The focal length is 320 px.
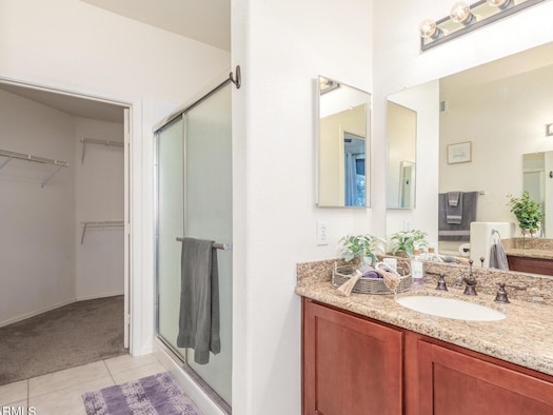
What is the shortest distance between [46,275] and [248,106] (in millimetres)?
3842

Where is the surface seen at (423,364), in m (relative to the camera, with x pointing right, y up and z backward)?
(0.46, -0.49, -0.97)

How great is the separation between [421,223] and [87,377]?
242 cm

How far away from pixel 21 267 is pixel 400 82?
4.17m

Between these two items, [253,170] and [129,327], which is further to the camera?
[129,327]

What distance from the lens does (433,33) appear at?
1.45 metres

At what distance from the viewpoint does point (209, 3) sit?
7.98 feet

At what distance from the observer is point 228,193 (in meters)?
1.77

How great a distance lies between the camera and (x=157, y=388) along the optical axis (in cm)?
215

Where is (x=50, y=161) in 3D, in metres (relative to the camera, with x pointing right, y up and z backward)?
(-2.57, 0.52, -3.85)

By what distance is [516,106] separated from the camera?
1274 millimetres

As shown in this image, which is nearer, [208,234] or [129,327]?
[208,234]

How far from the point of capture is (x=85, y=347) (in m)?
2.83

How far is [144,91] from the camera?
9.00 feet

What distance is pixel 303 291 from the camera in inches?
56.5

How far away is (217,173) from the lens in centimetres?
187

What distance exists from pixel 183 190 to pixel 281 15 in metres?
1.30

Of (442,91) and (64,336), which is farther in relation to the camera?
(64,336)

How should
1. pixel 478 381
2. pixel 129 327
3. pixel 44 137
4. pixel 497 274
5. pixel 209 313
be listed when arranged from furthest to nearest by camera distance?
1. pixel 44 137
2. pixel 129 327
3. pixel 209 313
4. pixel 497 274
5. pixel 478 381

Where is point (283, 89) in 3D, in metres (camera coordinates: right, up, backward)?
(0.04, 0.54, -1.45)

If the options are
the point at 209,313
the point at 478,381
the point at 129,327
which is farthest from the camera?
the point at 129,327

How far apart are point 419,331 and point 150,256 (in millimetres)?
2313

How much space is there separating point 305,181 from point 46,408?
79.5 inches
